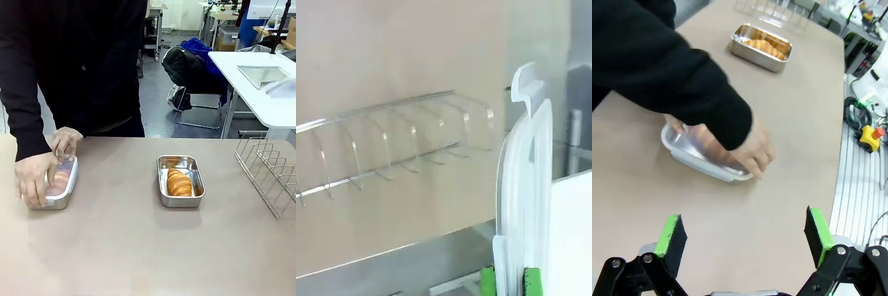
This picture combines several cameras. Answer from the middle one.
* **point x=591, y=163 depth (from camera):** 2.074 m.
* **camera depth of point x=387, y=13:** 0.451 m.
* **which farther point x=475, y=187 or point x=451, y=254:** Point x=451, y=254.
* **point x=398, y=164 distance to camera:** 0.515 m.
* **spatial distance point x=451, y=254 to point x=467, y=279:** 0.224 m.
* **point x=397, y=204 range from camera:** 0.529 m.
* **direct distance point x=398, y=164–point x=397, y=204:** 0.064 m.
